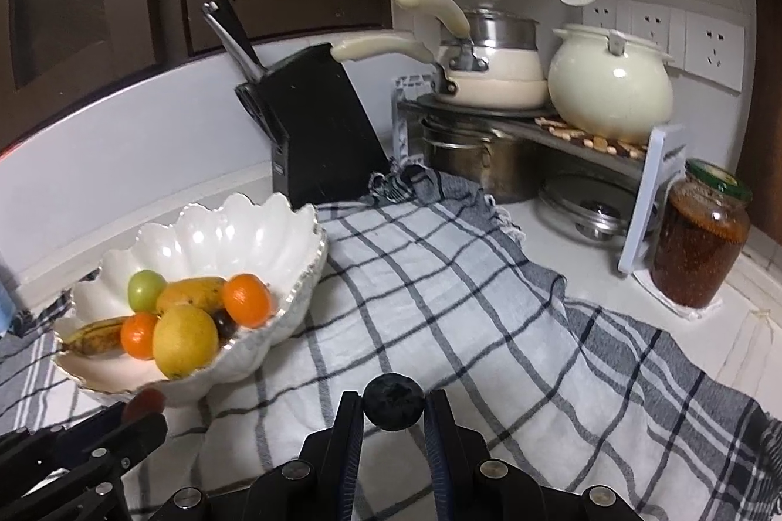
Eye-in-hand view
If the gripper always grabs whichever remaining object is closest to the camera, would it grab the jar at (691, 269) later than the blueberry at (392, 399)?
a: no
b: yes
b
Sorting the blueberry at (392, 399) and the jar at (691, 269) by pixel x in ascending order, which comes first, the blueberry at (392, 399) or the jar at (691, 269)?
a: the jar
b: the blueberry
b
